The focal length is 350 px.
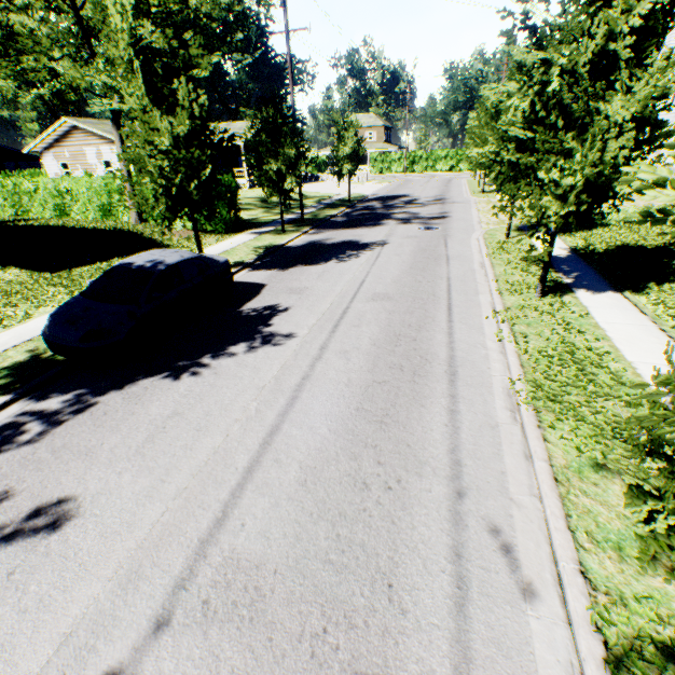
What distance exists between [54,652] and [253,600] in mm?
1740

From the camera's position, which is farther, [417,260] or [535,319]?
[417,260]

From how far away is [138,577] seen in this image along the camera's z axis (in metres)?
3.59

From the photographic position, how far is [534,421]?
5247mm

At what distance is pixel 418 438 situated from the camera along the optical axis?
5172 millimetres

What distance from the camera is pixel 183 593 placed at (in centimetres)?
344

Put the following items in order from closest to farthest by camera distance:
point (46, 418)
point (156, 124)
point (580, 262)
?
point (46, 418) → point (156, 124) → point (580, 262)

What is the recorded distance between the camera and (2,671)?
2.96 metres

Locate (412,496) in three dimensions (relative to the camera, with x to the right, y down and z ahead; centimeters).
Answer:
(94, 198, 432)

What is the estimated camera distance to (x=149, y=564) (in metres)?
3.70

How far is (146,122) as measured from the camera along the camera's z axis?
10119 millimetres

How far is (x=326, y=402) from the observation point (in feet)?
19.6

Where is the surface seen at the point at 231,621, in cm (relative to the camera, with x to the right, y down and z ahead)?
(-99, 265, 323)

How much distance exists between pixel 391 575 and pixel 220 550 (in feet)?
6.13

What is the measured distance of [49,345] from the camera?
716 centimetres

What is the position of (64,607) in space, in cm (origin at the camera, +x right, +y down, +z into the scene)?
(-267, 264, 337)

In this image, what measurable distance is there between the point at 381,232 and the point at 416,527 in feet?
53.0

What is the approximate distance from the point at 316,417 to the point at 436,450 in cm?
191

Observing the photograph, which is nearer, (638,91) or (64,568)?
(64,568)

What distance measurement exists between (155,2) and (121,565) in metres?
20.0

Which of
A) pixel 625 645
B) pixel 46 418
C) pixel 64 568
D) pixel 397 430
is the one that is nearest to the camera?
pixel 625 645

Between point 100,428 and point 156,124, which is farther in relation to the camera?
point 156,124

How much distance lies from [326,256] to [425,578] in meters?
12.5
